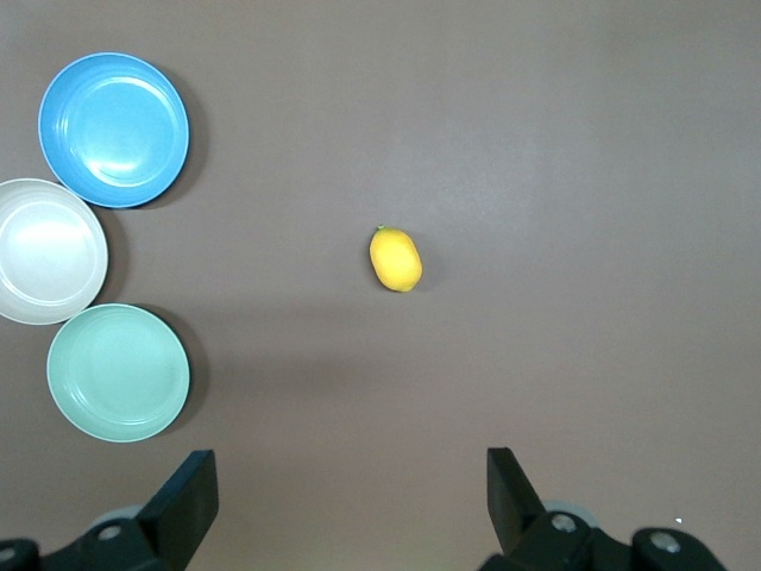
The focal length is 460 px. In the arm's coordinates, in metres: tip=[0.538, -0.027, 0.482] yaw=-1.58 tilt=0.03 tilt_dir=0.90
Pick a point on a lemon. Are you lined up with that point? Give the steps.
Lemon: at (395, 256)
Spot straight below the gripper: (381, 296)
Error right in the picture: about 0.019 m
Error up in the picture: about 0.058 m
Picture right, in the arm's axes = (cos(yaw), sin(yaw)) = (cos(-1.58), sin(-1.58)) = (-0.009, -1.000)
Picture up, in the arm's axes = (-sin(yaw), cos(yaw)) = (1.000, -0.009)
Move = error right * picture right + error up * picture up = 0.019 * (-0.009, -1.000) + 0.058 * (1.000, -0.009) = (0.058, -0.020) m
New position = tip + move = (0.538, -0.027) + (0.058, -0.020) = (0.596, -0.047) m
Length of the move = sqrt(0.058^2 + (-0.020)^2) = 0.061 m
Lined up (within 0.02 m)? 0.061 >= 0.02, so no
